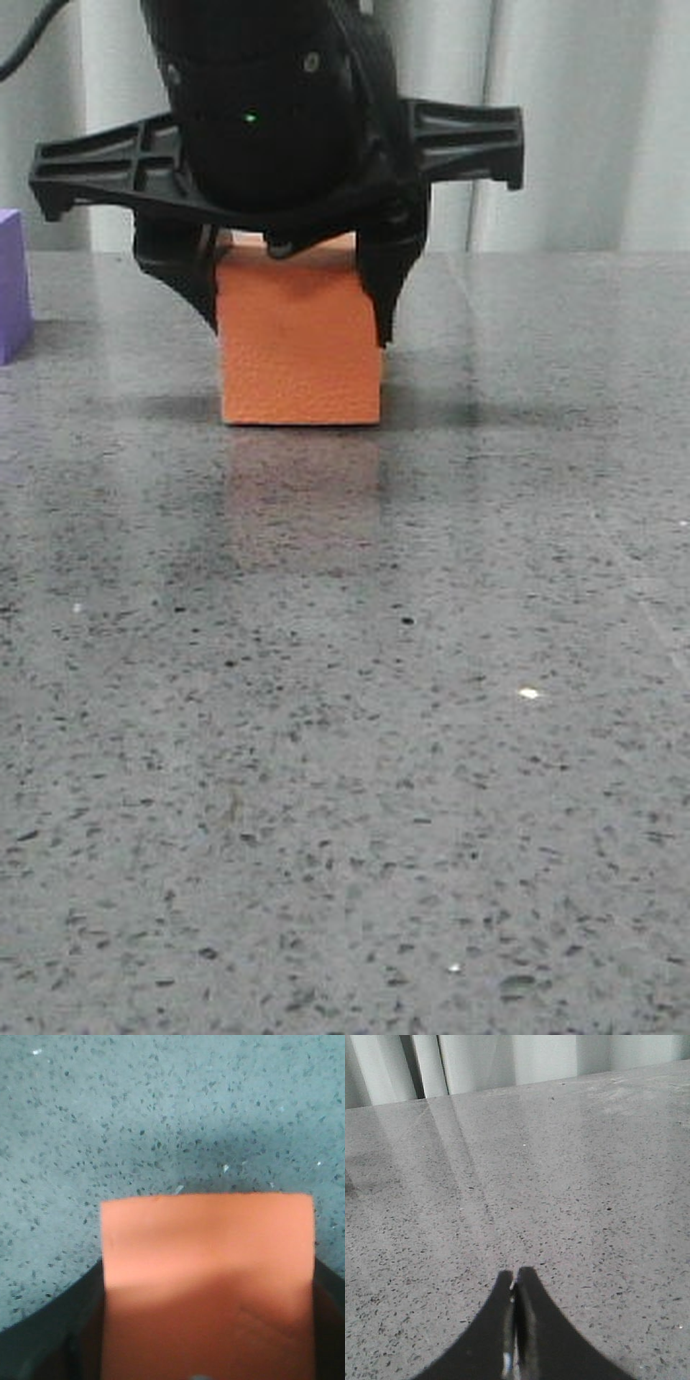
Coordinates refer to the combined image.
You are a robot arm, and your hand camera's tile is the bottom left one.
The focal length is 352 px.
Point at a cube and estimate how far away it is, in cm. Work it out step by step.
Location: (208, 1252)
Endpoints: (105, 1286), (312, 1286)
Size in pixels = 312 - 105 = 207 px
Physical size ≈ 5.4 cm
Distance = focal length × physical size / size in pixels = 352 × 5.4 / 207 = 9.2 cm
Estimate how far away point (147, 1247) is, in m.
0.09
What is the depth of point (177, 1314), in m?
0.09
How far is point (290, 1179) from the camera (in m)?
0.17
